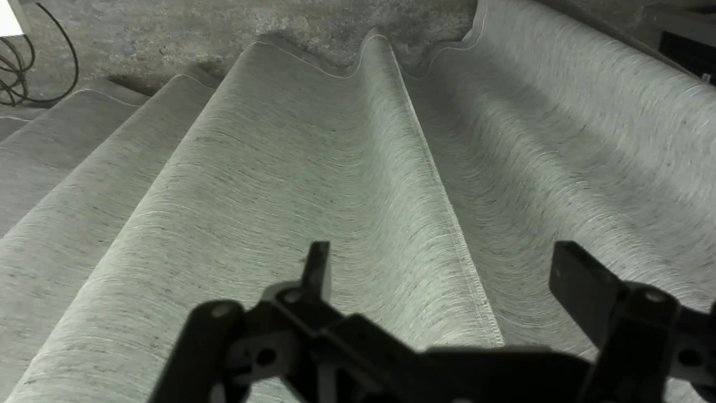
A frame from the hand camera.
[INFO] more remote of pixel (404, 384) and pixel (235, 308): Pixel (235, 308).
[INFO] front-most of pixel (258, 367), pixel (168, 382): Pixel (168, 382).
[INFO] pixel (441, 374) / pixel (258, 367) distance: 57 mm.
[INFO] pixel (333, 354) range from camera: 91 mm.
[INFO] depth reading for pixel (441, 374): 78 mm.
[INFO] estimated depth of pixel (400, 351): 89 mm.
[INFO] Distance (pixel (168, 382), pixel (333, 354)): 34 mm.
